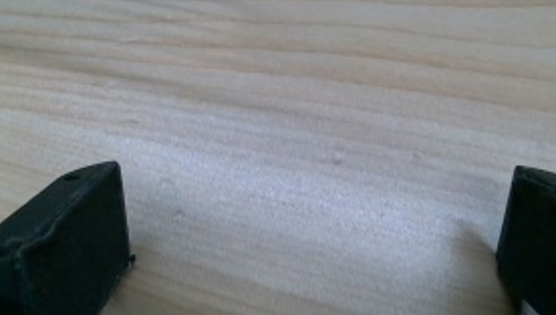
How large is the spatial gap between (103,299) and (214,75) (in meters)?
0.068

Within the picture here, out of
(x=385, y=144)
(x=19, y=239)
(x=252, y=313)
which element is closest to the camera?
(x=19, y=239)

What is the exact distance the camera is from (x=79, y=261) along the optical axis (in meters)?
0.071

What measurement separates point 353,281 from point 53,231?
63mm

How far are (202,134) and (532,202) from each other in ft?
0.251

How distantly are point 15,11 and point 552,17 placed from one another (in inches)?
6.53

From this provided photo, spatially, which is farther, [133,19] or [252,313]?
[133,19]

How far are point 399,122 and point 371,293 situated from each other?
46 mm

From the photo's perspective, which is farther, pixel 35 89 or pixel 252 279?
pixel 35 89

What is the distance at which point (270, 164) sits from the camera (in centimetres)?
11.1

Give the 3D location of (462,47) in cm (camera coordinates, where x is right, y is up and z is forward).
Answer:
(5.4, 3.2, 13.0)

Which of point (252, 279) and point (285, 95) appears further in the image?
point (285, 95)

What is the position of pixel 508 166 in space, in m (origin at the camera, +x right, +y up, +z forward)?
(0.059, -0.002, 0.112)

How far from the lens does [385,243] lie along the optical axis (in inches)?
4.03

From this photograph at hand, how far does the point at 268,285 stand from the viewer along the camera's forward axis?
0.097m

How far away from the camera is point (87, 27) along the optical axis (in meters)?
0.132

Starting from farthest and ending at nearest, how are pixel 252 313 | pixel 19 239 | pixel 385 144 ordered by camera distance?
1. pixel 385 144
2. pixel 252 313
3. pixel 19 239

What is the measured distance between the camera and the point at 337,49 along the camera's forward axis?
5.08 inches

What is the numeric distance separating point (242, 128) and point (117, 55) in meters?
0.044

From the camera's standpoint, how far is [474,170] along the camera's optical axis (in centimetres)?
11.1

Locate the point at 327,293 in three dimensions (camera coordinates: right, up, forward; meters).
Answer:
(0.011, -0.030, 0.097)

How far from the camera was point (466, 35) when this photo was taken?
132 millimetres

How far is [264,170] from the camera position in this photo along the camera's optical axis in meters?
0.111
